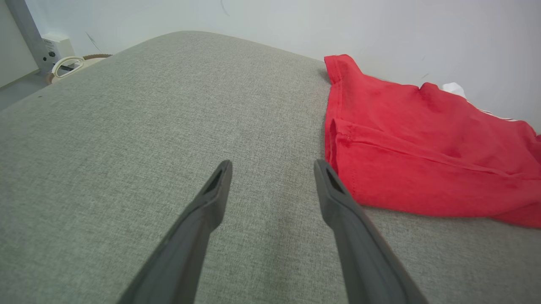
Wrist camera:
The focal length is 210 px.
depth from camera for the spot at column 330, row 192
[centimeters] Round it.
Approximately 8 centimeters
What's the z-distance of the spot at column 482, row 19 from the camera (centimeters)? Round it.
Approximately 42 centimeters
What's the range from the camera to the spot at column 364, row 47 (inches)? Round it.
Approximately 20 inches
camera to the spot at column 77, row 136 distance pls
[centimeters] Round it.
Approximately 16 centimeters
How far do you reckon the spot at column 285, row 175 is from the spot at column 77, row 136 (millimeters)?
Approximately 172 millimeters
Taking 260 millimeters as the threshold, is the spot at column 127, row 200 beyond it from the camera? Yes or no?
No
